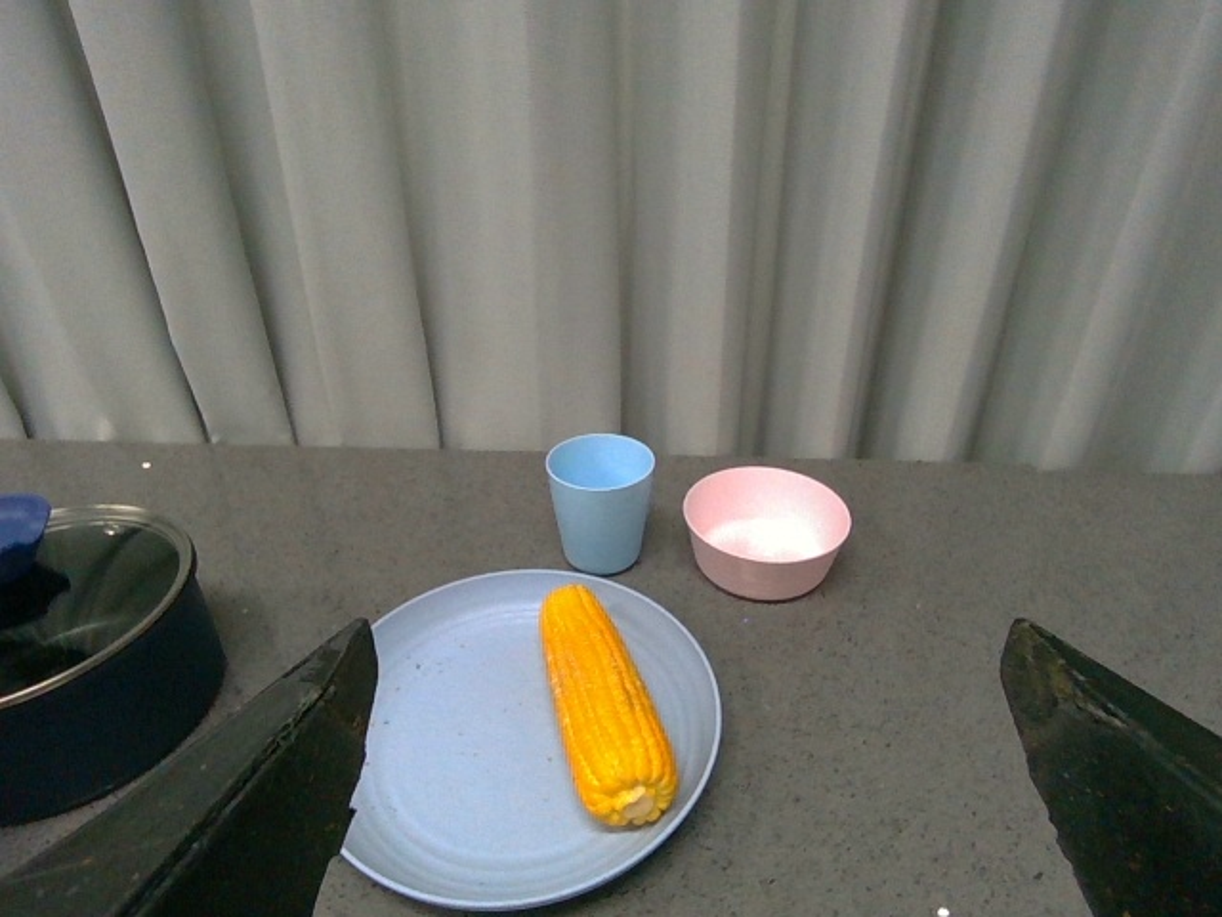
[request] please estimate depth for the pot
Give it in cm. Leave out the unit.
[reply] 37.7
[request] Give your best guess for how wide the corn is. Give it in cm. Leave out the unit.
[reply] 4.9
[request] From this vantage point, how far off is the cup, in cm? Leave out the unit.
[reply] 57.8
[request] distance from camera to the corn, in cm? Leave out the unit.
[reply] 36.9
